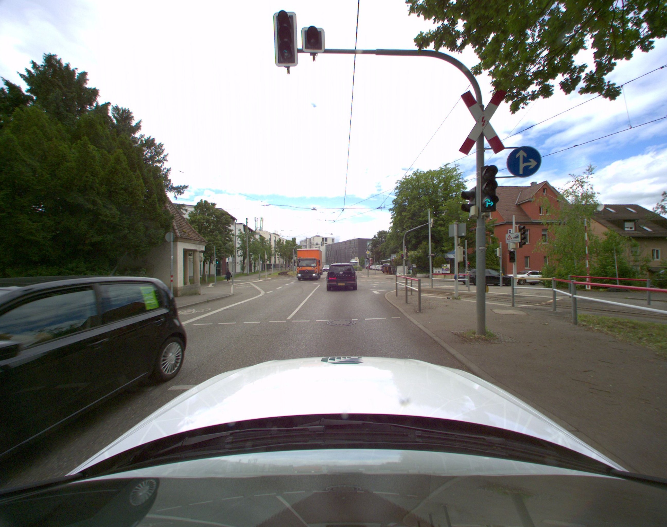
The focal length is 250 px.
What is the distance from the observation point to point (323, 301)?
10.6 meters

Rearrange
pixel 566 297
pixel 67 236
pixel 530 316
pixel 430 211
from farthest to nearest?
1. pixel 430 211
2. pixel 566 297
3. pixel 67 236
4. pixel 530 316

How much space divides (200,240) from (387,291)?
1142cm

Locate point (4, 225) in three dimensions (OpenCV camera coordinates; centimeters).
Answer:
(-1245, -134, 932)

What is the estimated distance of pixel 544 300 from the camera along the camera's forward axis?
33.1 ft

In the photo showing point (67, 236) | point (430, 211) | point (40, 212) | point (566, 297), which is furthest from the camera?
point (430, 211)

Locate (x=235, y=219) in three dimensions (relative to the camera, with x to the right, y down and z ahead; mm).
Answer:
(-19730, -8049, 47795)

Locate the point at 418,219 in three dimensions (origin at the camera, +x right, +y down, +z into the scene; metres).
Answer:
(12.46, -6.45, 38.75)

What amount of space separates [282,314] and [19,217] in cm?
893

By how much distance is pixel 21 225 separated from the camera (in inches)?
307

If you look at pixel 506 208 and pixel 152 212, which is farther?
pixel 506 208

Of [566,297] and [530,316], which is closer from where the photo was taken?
[530,316]

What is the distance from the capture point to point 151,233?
428 inches

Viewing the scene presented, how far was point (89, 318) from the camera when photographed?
90.7 inches

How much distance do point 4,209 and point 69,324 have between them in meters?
9.65

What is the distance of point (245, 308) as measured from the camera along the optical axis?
9.38m

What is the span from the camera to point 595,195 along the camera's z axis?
1600cm

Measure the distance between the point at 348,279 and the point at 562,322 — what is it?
9.84 metres

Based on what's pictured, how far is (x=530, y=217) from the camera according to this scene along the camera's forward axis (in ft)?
101

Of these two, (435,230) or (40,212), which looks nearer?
(40,212)

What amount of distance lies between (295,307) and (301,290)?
738 cm

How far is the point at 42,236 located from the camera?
819 cm

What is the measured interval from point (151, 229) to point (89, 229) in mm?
1933
